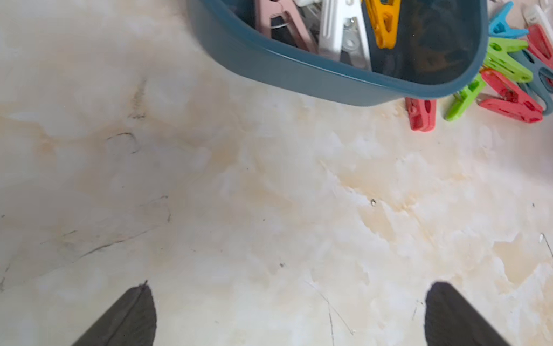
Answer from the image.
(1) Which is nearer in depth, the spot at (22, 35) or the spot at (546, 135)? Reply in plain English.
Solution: Between the spot at (22, 35) and the spot at (546, 135), the one that comes first in depth is the spot at (22, 35).
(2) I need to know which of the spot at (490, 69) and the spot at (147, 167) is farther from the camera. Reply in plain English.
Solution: Of the spot at (490, 69) and the spot at (147, 167), the one farther from the camera is the spot at (490, 69).
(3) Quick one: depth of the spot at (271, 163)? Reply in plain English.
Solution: Seen from the camera, the spot at (271, 163) lies at a depth of 7.9 inches.
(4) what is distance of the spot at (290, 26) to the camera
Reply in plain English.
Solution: The spot at (290, 26) sits 7.6 inches from the camera.
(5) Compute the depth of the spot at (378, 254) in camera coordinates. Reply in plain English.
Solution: From where the picture was taken, the spot at (378, 254) is about 8.7 inches away.
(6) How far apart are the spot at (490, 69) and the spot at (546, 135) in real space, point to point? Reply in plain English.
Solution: From the spot at (490, 69) to the spot at (546, 135) it is 3.0 inches.
